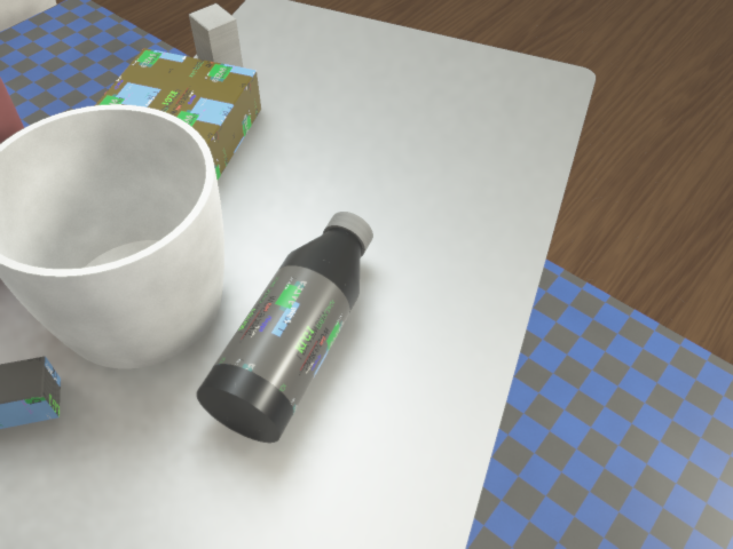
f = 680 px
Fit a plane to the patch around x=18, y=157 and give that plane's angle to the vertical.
1 deg
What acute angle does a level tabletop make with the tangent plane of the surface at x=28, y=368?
0 deg
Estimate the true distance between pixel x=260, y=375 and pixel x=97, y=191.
17.3 cm
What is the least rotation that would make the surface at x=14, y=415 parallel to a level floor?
90 deg
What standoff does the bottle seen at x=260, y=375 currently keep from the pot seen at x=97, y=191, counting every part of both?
2.4 cm
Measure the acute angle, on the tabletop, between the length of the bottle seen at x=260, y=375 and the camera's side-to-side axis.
66 deg
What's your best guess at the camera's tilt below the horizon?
52 deg
